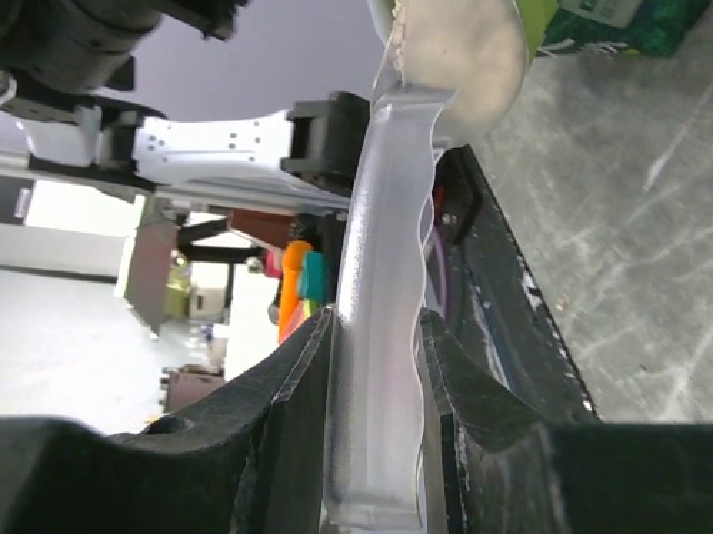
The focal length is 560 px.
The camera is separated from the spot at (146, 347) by 3.21 metres.
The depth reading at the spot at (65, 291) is 3.37 metres.
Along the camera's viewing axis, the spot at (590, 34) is 0.27 metres out.
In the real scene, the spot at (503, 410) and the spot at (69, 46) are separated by 0.32 metres, point to point.
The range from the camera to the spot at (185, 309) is 3.20 metres.
